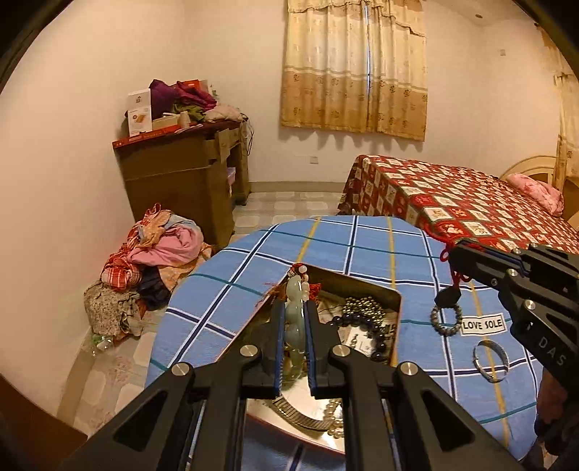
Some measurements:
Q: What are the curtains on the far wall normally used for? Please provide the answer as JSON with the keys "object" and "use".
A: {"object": "curtains", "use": "covering a window to block light and provide privacy"}
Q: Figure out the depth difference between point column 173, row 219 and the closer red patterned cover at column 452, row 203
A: 44.1 cm
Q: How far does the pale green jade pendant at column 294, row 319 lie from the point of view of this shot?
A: 11.0 cm
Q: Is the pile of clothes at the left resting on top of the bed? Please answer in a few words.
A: No, it is not.
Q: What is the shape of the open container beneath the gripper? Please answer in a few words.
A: Rectangular with rounded corners.
